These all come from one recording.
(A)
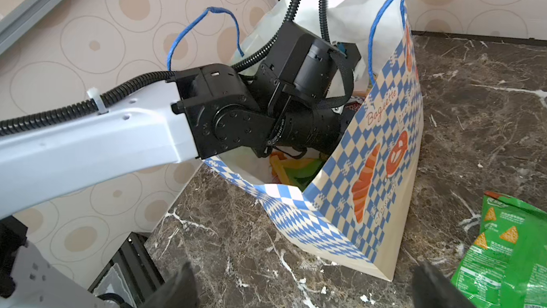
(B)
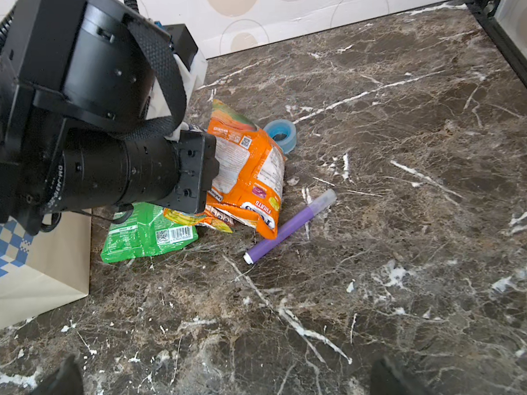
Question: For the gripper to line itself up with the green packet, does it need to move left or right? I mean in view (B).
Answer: left

